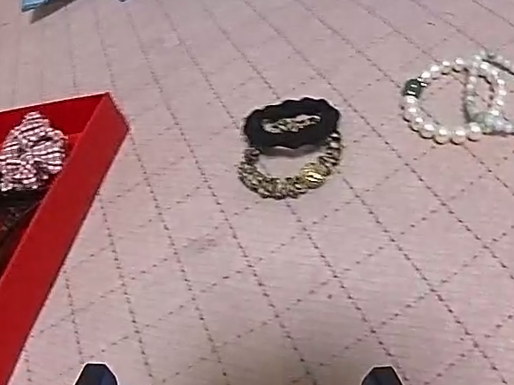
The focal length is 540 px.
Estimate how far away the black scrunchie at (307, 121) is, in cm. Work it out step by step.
Actual size ≈ 5.7 cm
Edges: (243, 131), (339, 118)
Size in pixels = √((339 - 243)² + (131 - 118)²) = 97 px
Distance from the camera = focal length · actual size / size in pixels = 540 · 5.7 / 97 = 31.7 cm
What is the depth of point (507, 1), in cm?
33.6
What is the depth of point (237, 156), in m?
0.327
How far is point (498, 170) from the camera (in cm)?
25.8
